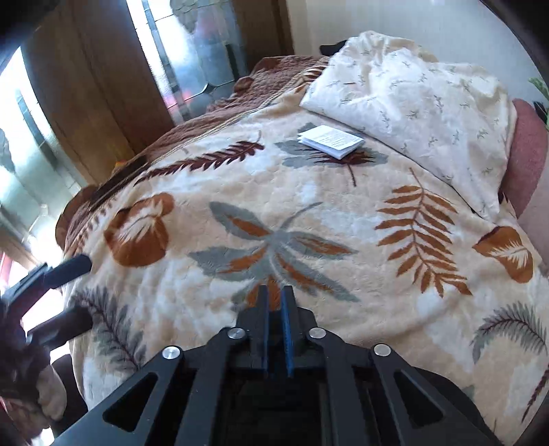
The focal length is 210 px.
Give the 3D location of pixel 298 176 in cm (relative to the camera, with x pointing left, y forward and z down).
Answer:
(-3.3, 25.4, -7.5)

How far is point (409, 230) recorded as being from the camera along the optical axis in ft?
0.65

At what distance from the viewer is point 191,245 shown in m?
0.22

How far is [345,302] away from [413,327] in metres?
0.07

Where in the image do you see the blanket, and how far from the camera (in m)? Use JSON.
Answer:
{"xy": [343, 220], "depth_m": 0.215}

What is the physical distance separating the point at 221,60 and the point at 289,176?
708mm

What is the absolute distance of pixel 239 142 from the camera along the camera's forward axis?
322 mm

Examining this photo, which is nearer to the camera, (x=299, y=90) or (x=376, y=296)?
(x=376, y=296)

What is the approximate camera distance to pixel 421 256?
0.591ft

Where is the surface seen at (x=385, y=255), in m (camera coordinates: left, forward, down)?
(-0.113, 0.187, 0.019)

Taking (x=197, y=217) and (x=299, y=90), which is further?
(x=299, y=90)

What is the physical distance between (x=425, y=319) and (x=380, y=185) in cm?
16.7

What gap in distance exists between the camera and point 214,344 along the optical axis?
70 mm

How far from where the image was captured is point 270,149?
29.7cm

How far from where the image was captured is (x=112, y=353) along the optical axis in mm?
152

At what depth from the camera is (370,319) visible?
154 millimetres

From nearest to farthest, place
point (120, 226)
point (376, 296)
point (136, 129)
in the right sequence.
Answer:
point (376, 296)
point (120, 226)
point (136, 129)

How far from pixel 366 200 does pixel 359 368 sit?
0.20 meters
